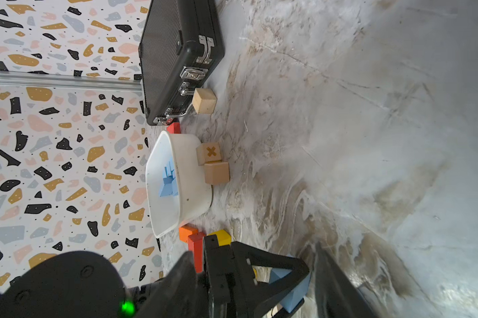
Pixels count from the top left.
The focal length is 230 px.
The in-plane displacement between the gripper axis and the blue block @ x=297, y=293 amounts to 4 centimeters to the right and 15 centimeters down.
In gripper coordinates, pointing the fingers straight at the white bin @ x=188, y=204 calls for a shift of 11 centimeters to the left and 18 centimeters down.
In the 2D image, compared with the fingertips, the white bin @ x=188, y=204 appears higher.
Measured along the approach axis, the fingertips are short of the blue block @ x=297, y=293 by 7 centimeters.
